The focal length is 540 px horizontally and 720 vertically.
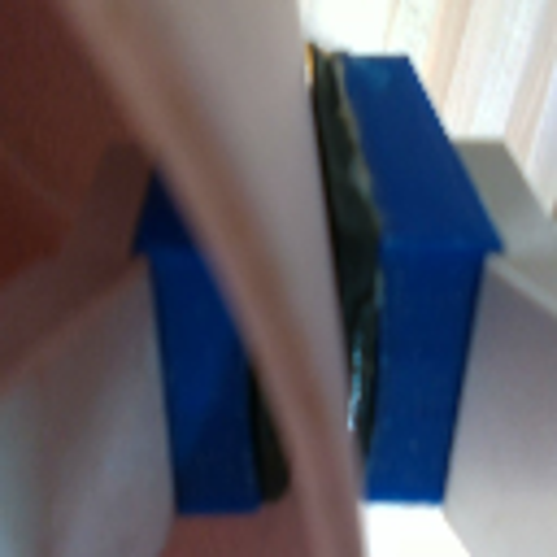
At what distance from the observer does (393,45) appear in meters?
0.47

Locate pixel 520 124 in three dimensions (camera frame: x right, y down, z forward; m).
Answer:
(0.228, -0.109, 0.515)

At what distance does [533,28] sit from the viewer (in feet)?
1.63

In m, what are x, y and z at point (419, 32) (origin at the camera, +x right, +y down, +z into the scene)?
(0.124, -0.161, 0.476)

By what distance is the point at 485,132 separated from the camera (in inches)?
20.05

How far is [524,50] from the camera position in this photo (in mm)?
500

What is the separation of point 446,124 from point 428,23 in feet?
0.23

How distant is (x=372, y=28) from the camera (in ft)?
1.53

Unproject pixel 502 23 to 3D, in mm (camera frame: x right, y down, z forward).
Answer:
(202, -171, 490)

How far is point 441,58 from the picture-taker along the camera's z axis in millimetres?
485

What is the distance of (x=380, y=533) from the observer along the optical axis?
0.58m

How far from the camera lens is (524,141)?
51.9 centimetres

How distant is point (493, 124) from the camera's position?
0.51m
